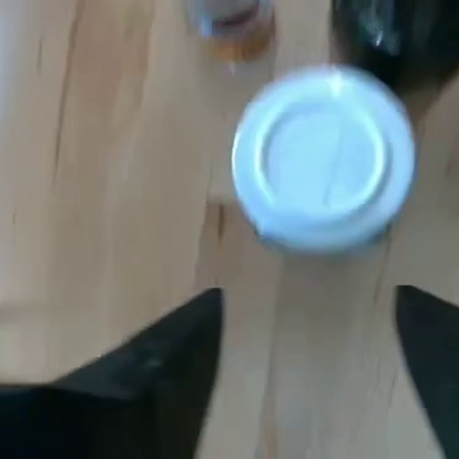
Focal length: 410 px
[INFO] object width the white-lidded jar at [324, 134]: 4.5 centimeters
